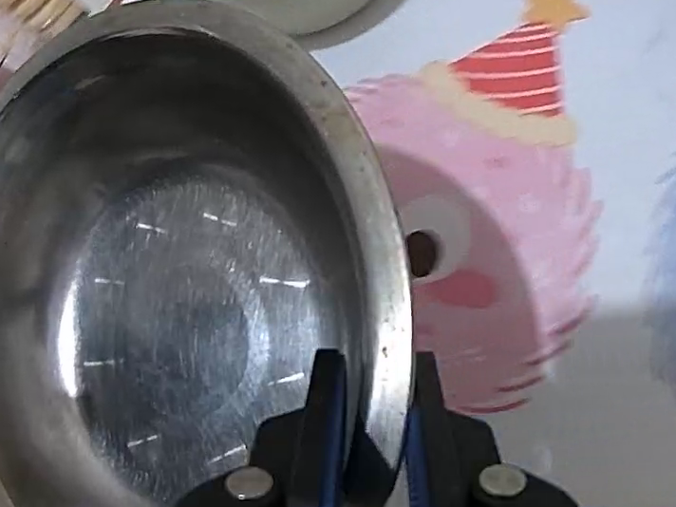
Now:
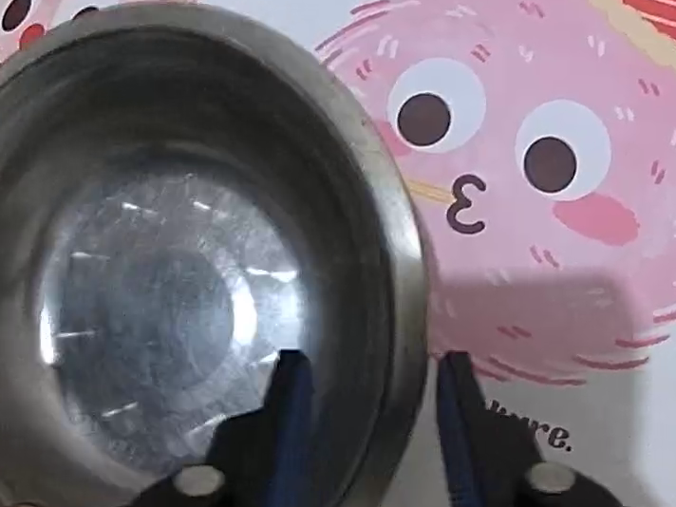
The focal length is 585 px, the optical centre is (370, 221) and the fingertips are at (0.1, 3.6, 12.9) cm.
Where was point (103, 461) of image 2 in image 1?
[127, 497]
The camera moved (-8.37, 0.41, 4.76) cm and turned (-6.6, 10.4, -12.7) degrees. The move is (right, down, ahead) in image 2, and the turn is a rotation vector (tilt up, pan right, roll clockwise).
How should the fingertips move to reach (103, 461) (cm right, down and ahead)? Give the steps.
Match in image 1: (127, 497)
Lens distortion: too large to triangulate
Estimated depth ≈ 17.5 cm
Right of the camera ≈ -9.2 cm
Down from the camera ≈ 8.4 cm
From the fingertips = (right, down, depth) - fingertips = (-9.2, 8.4, 17.5) - (0.1, 3.6, 12.9) = (-9.3, 4.8, 4.6) cm
Between the fingers? no
